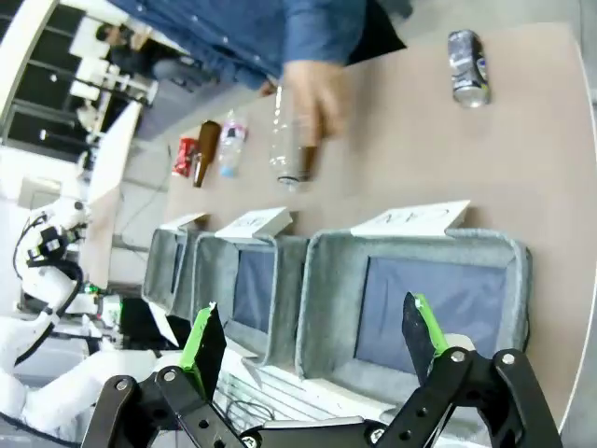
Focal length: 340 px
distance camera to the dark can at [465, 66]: 39.4 centimeters
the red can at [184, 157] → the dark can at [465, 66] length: 86.8 centimeters
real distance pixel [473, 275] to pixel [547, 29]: 38.5 centimeters
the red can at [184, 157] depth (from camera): 102.6 centimeters
